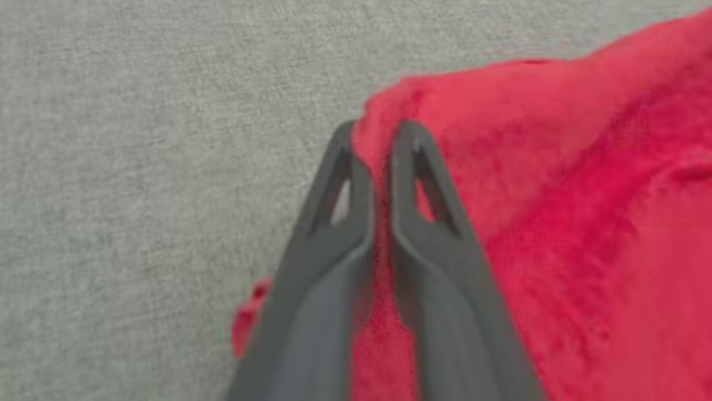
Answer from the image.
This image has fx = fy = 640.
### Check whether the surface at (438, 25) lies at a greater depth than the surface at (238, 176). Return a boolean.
true

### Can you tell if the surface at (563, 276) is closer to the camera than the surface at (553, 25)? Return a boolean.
true

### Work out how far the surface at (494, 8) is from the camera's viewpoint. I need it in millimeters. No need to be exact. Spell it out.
two hundred twenty-eight millimetres

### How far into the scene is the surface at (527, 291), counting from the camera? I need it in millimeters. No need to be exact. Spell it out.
one hundred fifty-eight millimetres

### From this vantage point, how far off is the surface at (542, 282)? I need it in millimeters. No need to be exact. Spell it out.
one hundred sixty-one millimetres

